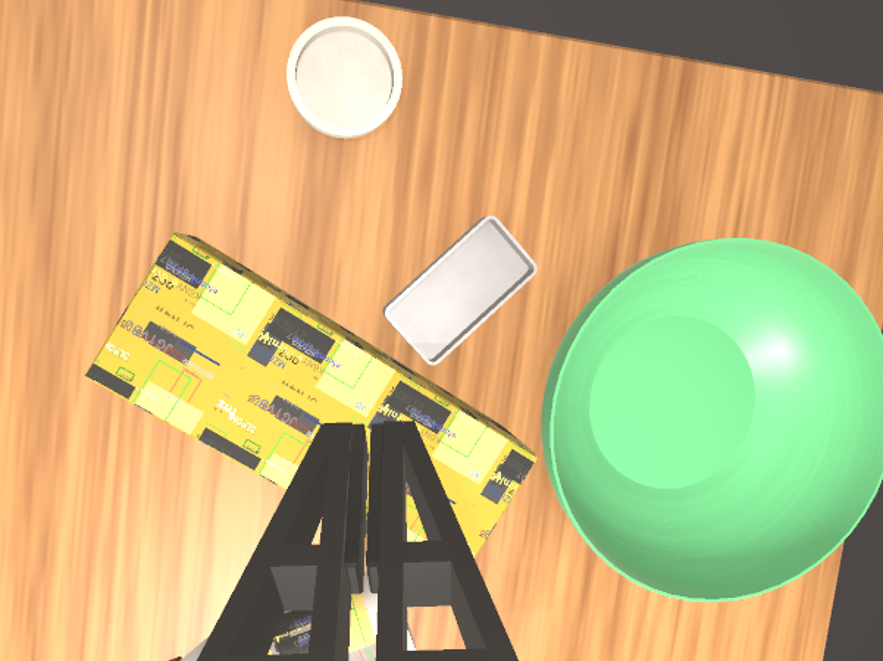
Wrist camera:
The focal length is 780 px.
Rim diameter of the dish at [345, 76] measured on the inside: 0.045 metres
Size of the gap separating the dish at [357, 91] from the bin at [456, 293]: 0.065 metres
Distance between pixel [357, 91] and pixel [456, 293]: 0.106 metres
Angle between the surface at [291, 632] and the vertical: 46 degrees
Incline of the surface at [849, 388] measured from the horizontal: 66 degrees
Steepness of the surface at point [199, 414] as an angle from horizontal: 0 degrees
